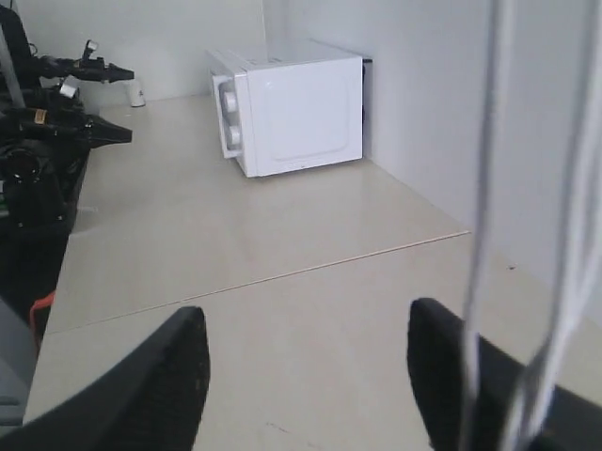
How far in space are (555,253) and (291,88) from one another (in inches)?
25.28

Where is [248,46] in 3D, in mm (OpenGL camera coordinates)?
(-212, 672, -1941)

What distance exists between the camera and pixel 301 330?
0.642 meters

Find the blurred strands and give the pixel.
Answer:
[484, 188]

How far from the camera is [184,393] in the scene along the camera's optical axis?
0.100 metres

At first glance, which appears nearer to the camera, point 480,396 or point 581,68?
point 480,396

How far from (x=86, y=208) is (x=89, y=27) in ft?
3.516

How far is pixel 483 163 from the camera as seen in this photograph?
30.33 inches

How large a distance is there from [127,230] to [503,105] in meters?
0.731

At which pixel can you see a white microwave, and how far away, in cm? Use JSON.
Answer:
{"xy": [293, 107], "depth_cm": 107.3}

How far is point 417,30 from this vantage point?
0.886 m

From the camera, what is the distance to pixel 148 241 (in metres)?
0.899

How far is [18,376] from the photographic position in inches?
47.53

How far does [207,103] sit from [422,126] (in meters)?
1.162

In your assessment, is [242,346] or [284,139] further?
[284,139]

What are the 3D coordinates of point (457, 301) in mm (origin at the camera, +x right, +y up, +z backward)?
(229, -136, -675)

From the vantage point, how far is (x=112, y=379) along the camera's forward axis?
8.3 cm

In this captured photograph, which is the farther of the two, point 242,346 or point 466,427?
point 242,346

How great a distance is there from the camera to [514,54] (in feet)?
2.170
